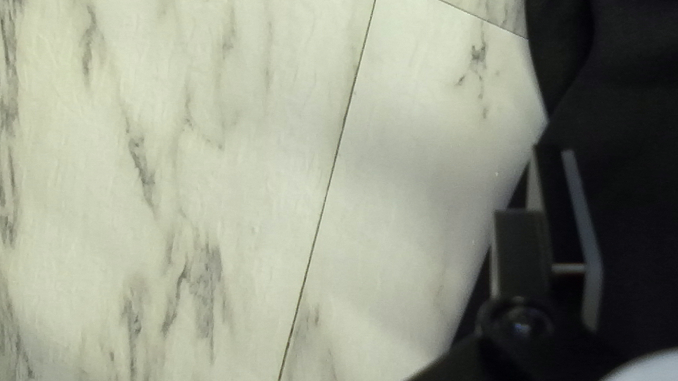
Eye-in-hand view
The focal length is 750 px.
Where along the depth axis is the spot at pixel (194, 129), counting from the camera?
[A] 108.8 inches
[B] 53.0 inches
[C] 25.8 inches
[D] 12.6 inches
D
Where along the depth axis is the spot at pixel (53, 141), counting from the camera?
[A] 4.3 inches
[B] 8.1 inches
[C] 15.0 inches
C
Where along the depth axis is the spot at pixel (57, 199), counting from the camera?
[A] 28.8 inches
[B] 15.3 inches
B
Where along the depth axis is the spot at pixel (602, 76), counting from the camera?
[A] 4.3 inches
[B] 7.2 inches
B
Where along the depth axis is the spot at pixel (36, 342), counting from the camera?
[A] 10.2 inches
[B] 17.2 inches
B
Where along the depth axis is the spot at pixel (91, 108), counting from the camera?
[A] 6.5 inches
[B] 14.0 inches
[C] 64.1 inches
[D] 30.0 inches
B
